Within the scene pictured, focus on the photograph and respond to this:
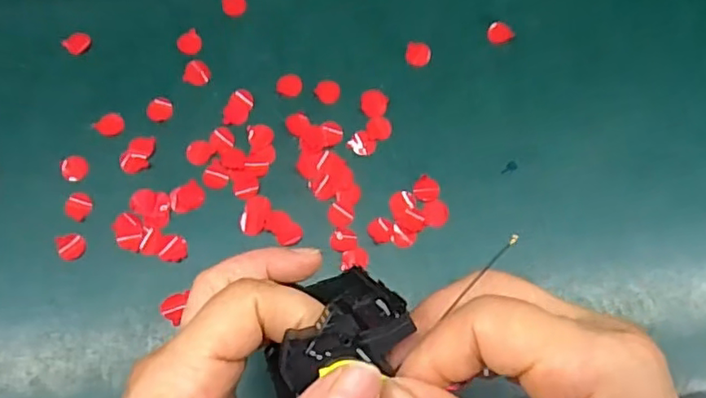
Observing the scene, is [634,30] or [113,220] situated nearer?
[113,220]

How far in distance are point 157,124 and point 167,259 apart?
9.1 centimetres

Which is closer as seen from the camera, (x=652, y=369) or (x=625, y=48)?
(x=652, y=369)

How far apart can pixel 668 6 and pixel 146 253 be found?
390 millimetres

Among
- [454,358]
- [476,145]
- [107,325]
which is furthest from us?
[476,145]

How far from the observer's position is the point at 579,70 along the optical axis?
1.313 ft

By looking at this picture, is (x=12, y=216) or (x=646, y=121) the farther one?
(x=646, y=121)

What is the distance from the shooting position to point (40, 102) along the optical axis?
0.38 metres

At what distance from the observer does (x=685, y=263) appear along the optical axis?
1.177 feet

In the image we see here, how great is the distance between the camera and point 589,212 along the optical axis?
369mm

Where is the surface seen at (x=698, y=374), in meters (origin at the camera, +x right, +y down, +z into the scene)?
(0.192, 0.098, 0.336)

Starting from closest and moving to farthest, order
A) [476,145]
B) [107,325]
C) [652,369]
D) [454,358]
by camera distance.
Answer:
[652,369] < [454,358] < [107,325] < [476,145]

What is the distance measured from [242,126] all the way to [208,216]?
0.206ft

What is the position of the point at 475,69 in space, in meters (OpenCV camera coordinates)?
(0.081, -0.087, 0.392)

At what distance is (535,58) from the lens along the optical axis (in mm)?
400

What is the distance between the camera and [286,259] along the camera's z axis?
24.4 centimetres

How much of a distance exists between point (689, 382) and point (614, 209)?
0.345ft

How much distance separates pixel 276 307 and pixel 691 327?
0.27 meters

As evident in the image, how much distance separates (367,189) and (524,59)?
0.14 m

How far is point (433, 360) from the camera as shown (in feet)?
0.62

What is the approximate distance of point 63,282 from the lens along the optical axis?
13.28 inches

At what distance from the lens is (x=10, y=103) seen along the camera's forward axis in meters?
0.38

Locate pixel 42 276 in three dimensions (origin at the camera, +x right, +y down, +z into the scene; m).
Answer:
(-0.184, 0.046, 0.337)
